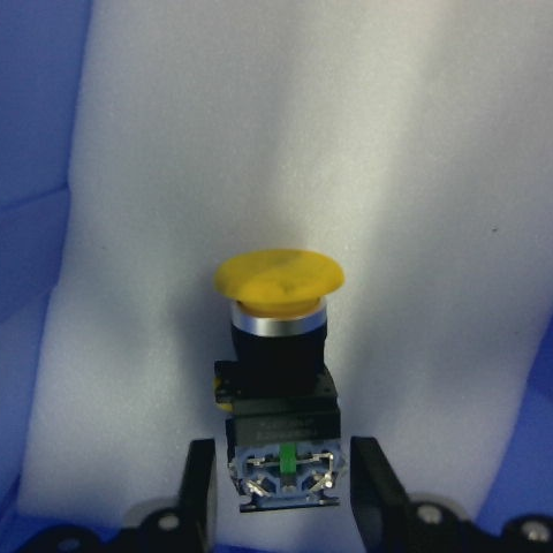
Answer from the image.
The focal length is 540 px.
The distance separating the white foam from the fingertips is 0.111 m.
